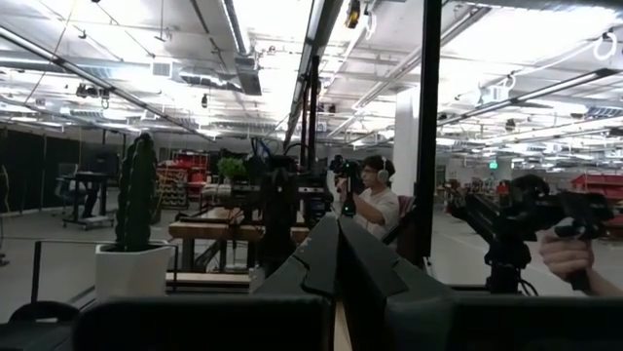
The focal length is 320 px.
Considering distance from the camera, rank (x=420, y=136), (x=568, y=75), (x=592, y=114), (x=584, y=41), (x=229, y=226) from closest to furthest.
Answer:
(x=420, y=136), (x=229, y=226), (x=584, y=41), (x=568, y=75), (x=592, y=114)

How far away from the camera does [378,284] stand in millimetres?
63

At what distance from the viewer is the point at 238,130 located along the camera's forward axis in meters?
5.311

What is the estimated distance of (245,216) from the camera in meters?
1.944

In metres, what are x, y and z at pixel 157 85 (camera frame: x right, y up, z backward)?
(-2.509, 1.489, -5.024)

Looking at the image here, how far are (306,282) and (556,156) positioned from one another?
21.219 ft

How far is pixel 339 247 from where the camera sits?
8.4 cm

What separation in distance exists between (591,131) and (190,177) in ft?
21.431

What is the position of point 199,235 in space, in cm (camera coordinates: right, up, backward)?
(-63.7, -31.8, -174.9)

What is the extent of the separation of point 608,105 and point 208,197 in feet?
19.982

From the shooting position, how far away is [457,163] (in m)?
5.134

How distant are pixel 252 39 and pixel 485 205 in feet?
12.351

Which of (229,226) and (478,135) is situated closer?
(229,226)

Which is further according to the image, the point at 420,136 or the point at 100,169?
the point at 100,169

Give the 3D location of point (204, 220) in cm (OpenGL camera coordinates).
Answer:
(-66.1, -25.8, -191.3)

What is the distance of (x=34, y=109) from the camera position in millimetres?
4788

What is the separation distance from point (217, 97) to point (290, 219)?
196.50 inches

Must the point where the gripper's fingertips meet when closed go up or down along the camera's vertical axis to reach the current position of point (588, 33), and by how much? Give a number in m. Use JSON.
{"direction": "up", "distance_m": 1.589}

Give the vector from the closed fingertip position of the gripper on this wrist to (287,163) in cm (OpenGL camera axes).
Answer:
(-6.3, 5.0, -53.9)

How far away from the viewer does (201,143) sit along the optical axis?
5.285m

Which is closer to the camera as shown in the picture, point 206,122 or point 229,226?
point 229,226

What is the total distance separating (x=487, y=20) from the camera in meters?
3.239

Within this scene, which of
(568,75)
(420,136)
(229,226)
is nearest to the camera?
(420,136)

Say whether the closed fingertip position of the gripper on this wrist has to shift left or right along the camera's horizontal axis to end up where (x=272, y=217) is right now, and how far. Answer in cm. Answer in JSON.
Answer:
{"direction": "left", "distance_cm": 9.9}

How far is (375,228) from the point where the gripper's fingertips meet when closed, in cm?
215.3

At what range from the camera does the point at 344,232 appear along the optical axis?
0.091 meters

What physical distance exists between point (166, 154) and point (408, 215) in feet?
17.004
